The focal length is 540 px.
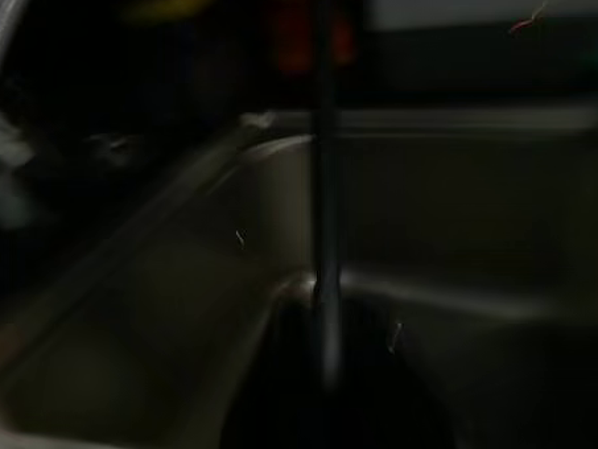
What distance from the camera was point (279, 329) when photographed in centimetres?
8.9

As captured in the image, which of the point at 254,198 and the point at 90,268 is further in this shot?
the point at 254,198

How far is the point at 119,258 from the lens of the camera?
0.41 m

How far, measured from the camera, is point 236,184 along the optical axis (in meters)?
0.54

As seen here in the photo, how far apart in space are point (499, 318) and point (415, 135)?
0.19 m

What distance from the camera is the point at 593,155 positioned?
0.42 m

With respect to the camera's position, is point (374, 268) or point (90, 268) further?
point (374, 268)

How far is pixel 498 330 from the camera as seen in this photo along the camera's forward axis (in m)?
0.51

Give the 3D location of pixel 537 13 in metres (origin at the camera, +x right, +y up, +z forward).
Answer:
(0.263, 0.232, 0.594)

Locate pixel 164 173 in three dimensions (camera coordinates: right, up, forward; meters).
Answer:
(-0.118, 0.045, 0.469)

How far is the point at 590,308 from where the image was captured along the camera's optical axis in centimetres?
47.7

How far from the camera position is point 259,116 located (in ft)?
1.80

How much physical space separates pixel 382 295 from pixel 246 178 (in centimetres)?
18.1

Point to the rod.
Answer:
(325, 233)

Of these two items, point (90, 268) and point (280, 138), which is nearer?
point (90, 268)

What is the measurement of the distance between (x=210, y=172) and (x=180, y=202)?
0.05 m

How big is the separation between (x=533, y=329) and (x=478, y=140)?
0.592 feet

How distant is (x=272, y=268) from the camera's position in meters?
0.58
